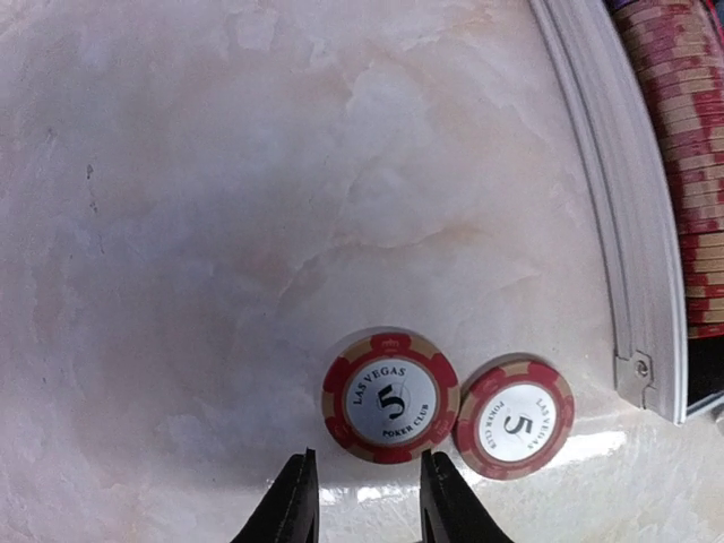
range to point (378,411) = 11.1 centimetres
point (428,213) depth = 11.1 centimetres
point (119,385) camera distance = 10.9 centimetres
